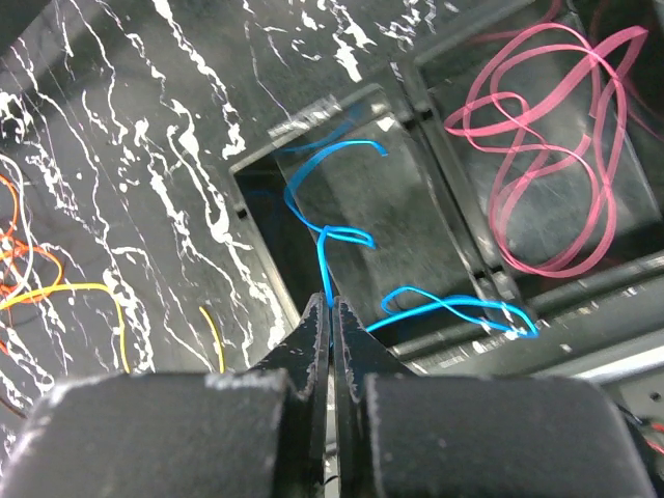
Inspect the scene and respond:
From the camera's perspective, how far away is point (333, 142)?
0.294 metres

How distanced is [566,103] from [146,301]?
0.374m

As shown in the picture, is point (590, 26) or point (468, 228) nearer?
point (468, 228)

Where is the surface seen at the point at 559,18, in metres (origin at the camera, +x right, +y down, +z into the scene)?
(0.137, -0.144, 0.246)

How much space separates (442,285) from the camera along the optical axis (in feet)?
0.992

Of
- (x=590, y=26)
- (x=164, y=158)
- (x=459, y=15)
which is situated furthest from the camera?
(x=164, y=158)

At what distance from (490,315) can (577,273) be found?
66 mm

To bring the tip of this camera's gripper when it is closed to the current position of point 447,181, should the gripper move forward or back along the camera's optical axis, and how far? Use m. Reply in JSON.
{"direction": "forward", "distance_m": 0.065}

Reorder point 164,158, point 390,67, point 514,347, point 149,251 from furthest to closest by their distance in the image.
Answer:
point 149,251 → point 164,158 → point 514,347 → point 390,67

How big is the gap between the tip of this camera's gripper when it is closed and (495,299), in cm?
11.3

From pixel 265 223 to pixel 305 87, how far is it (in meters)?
0.115

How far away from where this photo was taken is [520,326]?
24.1 centimetres

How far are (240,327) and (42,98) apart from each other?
0.905 ft

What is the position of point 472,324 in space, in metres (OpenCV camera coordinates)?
(0.088, 0.045, 0.260)

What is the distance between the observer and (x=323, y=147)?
0.963ft

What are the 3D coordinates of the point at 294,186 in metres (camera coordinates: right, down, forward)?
(-0.033, -0.052, 0.316)

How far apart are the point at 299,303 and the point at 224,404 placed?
0.221m

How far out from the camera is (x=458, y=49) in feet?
0.693

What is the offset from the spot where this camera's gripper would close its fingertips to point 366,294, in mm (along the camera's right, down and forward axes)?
(26, 12, 170)

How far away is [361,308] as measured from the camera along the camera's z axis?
0.322 meters

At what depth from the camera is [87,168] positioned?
0.367 metres

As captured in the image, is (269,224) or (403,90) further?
(269,224)

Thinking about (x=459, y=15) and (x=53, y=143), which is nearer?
(x=459, y=15)

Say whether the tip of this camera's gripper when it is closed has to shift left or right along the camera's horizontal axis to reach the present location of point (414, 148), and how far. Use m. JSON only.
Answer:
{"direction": "right", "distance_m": 0.043}

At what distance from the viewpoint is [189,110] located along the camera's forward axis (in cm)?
33.0

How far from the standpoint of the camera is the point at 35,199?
1.277 ft

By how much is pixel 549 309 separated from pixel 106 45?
397 mm
